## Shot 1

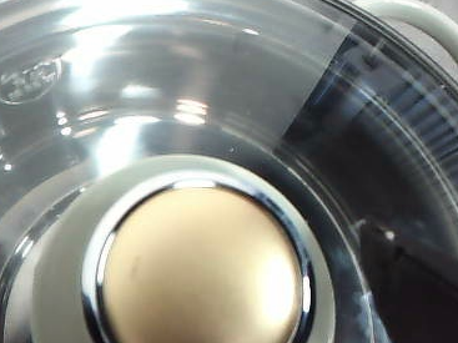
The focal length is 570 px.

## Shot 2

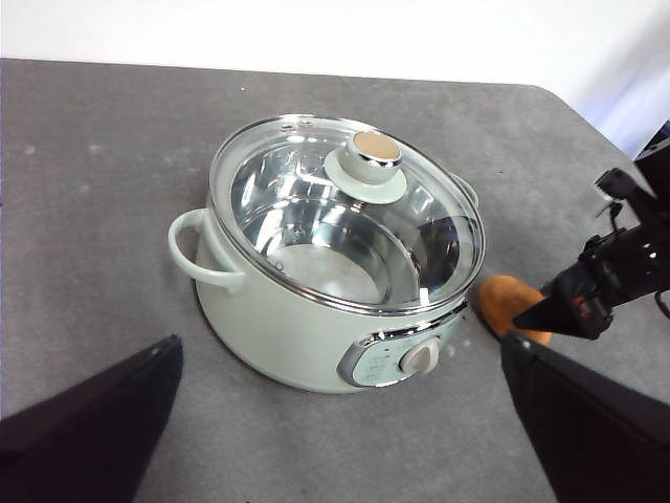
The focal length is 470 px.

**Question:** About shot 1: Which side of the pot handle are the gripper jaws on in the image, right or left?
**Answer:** left

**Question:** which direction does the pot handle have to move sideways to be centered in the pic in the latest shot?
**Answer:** right

